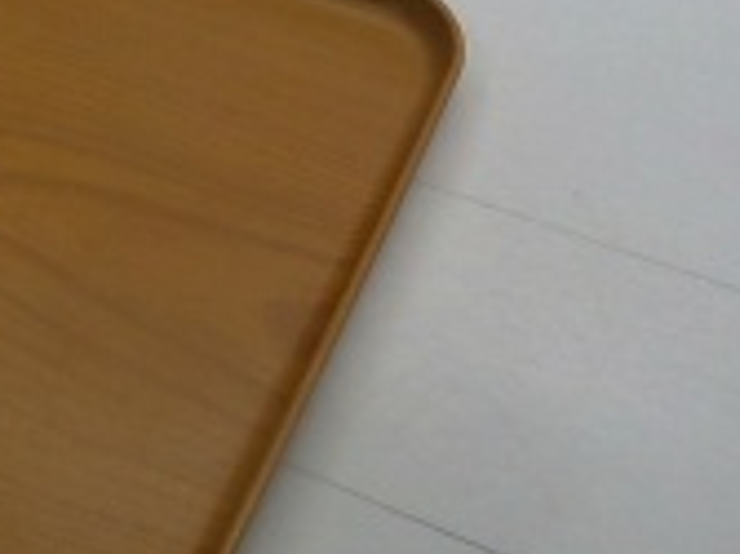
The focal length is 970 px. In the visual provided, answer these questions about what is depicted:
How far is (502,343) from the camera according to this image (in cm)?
25.5

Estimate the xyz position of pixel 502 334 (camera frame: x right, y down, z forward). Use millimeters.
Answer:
(33, 15, 256)

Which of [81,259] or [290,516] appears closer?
[290,516]

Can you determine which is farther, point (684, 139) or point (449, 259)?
point (684, 139)

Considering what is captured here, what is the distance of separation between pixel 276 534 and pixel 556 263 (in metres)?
0.108

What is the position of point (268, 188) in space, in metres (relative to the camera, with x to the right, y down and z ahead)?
(-0.029, -0.025, 0.269)

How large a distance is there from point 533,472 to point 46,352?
12.1cm

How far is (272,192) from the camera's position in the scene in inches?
10.54

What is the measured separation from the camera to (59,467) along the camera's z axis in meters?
0.215

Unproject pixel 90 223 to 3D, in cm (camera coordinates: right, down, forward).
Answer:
(-7.6, -1.4, 25.4)

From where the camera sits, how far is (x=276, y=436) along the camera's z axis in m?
0.222

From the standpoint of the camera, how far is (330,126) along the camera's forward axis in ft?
0.932

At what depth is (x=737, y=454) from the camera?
246 millimetres

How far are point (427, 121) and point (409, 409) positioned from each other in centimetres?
8.7

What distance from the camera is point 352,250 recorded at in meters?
0.261

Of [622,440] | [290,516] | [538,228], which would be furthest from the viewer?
[538,228]

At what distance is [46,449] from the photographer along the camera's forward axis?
0.711 ft

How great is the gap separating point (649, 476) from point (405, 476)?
0.058 meters

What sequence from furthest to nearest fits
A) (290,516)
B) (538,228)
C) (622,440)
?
(538,228)
(622,440)
(290,516)

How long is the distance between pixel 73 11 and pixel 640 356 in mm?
198

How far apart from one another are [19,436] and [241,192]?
9.1 centimetres

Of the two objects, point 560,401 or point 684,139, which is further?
point 684,139

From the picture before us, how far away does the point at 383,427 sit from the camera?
0.236 metres
